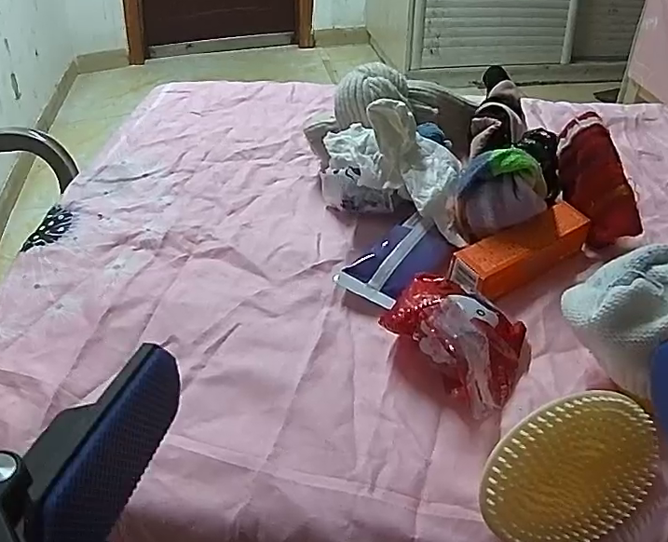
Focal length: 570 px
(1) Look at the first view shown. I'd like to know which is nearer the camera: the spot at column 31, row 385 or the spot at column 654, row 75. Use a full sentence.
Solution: Comparing how far the spot at column 31, row 385 and the spot at column 654, row 75 are from the camera, the nearer is the spot at column 31, row 385.
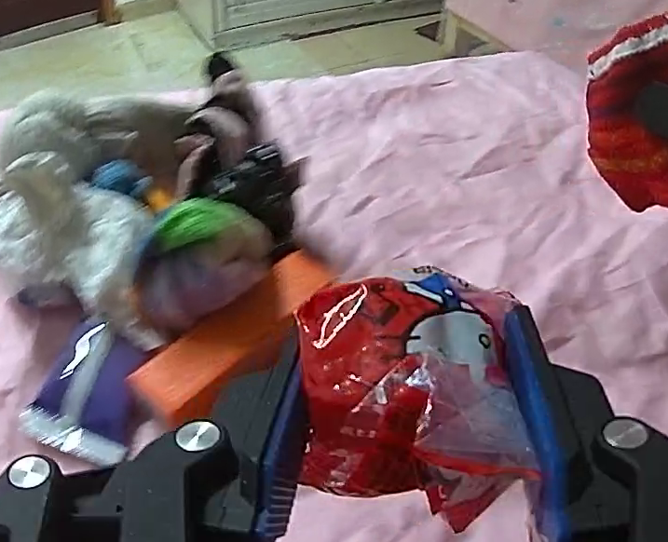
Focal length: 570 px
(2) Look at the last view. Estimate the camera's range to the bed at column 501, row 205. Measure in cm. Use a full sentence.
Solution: The distance from the camera to the bed at column 501, row 205 is 30.6 centimeters.
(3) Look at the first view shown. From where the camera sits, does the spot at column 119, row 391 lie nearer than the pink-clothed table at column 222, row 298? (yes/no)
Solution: yes
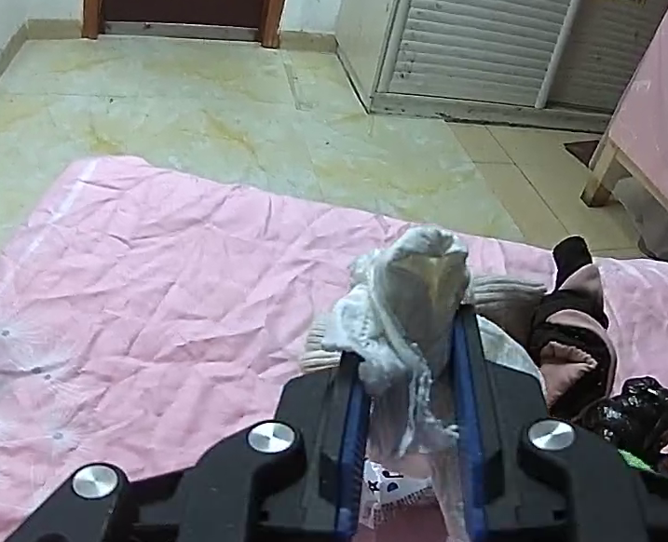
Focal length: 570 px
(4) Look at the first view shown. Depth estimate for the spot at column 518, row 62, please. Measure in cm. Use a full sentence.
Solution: As far as I can tell, the spot at column 518, row 62 is 226.8 centimeters from the camera.
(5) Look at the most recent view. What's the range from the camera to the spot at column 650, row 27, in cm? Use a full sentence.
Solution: The spot at column 650, row 27 sits 212.6 centimeters from the camera.
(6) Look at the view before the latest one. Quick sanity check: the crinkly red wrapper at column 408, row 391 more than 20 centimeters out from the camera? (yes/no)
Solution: no
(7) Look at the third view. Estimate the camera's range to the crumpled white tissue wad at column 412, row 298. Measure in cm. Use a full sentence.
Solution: As far as I can tell, the crumpled white tissue wad at column 412, row 298 is 11.5 centimeters from the camera.
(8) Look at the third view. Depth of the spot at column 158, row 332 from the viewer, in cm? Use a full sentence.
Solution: Along the camera's viewing axis, the spot at column 158, row 332 is 26.2 centimeters out.
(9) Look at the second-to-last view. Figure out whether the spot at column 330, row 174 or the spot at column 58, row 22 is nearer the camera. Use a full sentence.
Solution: Between the spot at column 330, row 174 and the spot at column 58, row 22, the nearer to the camera turns out to be the spot at column 330, row 174.
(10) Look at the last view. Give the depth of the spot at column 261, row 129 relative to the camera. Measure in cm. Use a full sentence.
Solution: The camera's distance to the spot at column 261, row 129 comes out to 191.7 centimeters.
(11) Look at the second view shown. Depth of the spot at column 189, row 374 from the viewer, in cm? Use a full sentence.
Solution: The camera sees the spot at column 189, row 374 at a depth of 20.4 centimeters.
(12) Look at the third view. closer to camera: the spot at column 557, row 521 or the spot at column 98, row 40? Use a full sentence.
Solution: Comparing the spot at column 557, row 521 and the spot at column 98, row 40, the smaller distance from the camera belongs to the spot at column 557, row 521.
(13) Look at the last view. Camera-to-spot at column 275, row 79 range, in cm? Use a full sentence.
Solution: The spot at column 275, row 79 appears at a camera distance of 221.8 centimeters.
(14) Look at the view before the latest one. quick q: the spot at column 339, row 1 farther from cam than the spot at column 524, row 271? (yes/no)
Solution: yes
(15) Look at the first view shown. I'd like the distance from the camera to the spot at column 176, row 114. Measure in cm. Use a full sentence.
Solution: Measured from the camera, the spot at column 176, row 114 is 45.8 centimeters away.
